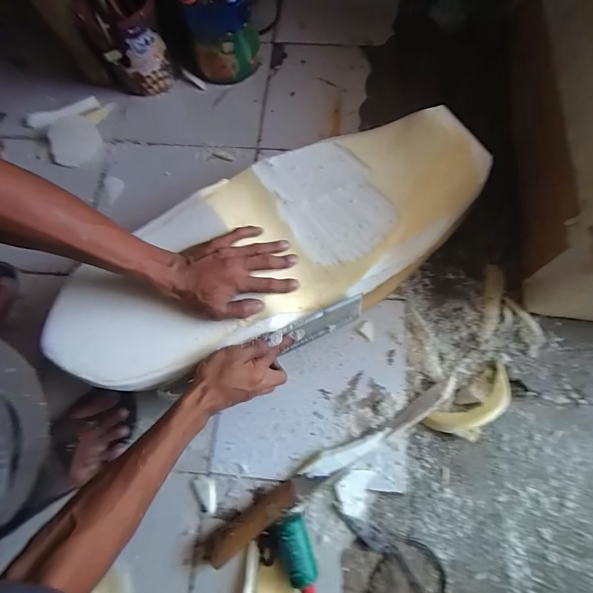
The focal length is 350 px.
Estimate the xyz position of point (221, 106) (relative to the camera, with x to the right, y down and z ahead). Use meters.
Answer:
(-0.154, -0.392, 0.717)

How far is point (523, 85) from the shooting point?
591 millimetres

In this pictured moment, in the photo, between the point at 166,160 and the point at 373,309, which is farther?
the point at 166,160

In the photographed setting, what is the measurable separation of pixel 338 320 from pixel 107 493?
0.350m

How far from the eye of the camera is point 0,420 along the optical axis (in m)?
0.225

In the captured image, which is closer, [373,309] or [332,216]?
[332,216]

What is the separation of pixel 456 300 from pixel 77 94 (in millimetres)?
844

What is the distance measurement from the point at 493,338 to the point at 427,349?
112 millimetres

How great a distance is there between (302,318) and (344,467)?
0.231m

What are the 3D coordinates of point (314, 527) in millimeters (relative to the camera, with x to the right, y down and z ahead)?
(25, 325, 490)

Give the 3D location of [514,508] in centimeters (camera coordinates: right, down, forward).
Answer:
(31.0, 30.2, 49.5)

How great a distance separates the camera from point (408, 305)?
593 millimetres

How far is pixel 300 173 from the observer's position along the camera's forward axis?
0.539m

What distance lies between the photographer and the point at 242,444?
20.80 inches

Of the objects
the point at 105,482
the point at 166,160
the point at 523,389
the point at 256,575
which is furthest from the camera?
the point at 166,160

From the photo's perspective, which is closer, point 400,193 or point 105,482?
point 105,482

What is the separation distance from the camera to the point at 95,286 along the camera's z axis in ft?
1.549

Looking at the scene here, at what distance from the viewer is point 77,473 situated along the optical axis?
49.1 cm

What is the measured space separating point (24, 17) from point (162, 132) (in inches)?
16.00

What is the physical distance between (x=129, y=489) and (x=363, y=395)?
336mm

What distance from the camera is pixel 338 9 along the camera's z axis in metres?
0.821

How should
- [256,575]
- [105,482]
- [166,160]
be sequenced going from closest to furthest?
[105,482]
[256,575]
[166,160]

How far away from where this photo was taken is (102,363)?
44.3cm
